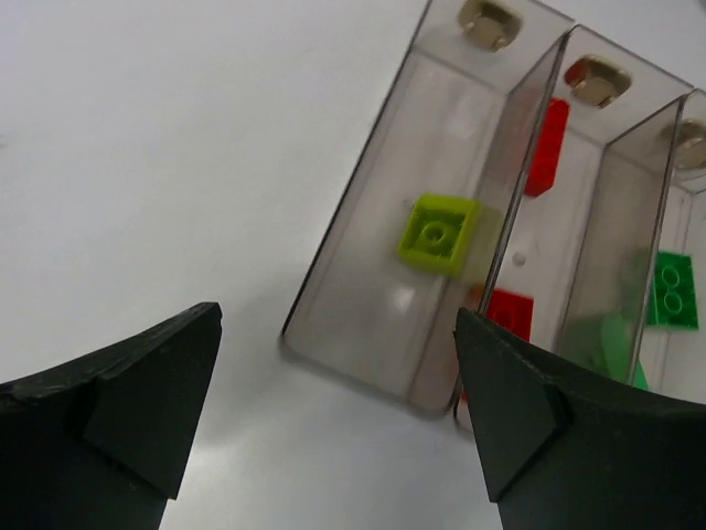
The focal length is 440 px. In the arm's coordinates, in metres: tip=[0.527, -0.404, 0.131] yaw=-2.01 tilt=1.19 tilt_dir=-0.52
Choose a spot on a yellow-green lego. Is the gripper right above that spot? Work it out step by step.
Yellow-green lego: at (439, 232)
Spot straight below the gripper: (306, 348)
Error right in the picture ~ 0.070 m
Error up in the picture ~ 0.064 m
Picture right, in the arm's axes = (cos(yaw), sin(yaw)) = (cos(-2.01), sin(-2.01)) = (-0.425, -0.905)
Picture up, in the arm's axes = (-sin(yaw), cos(yaw)) = (0.905, -0.425)
Move = error right * picture right + error up * picture up = 0.070 * (-0.425, -0.905) + 0.064 * (0.905, -0.425) = (0.028, -0.091) m
New position = tip + move = (0.527, -0.404) + (0.028, -0.091) = (0.555, -0.495) m
Length of the move = sqrt(0.028**2 + (-0.091)**2) = 0.095 m
Lined up (within 0.02 m)? 0.095 >= 0.02, so no
